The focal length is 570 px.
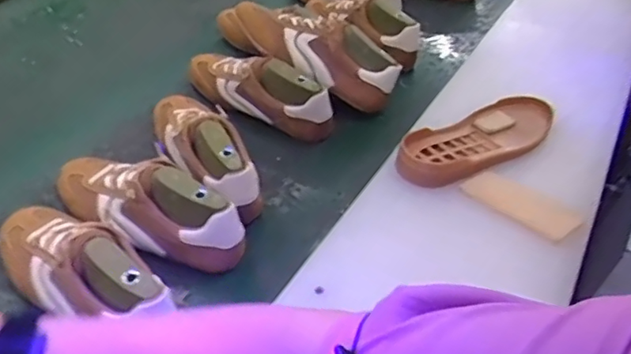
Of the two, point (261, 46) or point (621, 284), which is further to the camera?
point (261, 46)

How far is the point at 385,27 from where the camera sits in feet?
3.181

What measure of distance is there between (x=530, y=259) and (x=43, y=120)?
2.384ft

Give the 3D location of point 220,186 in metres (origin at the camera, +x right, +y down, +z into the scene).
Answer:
(-0.112, 0.012, 0.673)

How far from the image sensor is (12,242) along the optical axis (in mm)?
616

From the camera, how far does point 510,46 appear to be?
42.43 inches

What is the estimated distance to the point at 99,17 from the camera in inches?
44.29

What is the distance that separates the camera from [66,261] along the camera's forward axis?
1.794ft

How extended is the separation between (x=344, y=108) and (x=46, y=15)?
651mm

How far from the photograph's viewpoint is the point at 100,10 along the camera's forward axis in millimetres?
1154

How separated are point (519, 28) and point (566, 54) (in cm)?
15.6

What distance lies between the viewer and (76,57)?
1025 mm

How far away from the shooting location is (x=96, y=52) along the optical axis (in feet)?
3.414

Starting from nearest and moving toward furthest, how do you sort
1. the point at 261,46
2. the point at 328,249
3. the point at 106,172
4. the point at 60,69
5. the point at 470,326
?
the point at 470,326
the point at 328,249
the point at 106,172
the point at 261,46
the point at 60,69

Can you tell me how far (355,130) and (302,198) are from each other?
0.632 feet

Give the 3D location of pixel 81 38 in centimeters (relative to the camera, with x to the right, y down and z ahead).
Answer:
(-43.8, -25.9, 107.0)

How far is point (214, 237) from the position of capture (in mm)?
615

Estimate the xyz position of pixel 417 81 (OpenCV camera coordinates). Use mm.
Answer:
(179, -167, 1004)

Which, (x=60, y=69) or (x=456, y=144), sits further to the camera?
(x=60, y=69)

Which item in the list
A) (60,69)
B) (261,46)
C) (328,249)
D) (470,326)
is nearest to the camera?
(470,326)

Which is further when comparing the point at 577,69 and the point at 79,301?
the point at 577,69

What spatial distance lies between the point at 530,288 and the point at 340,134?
1.158 feet

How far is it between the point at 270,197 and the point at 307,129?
0.450 feet
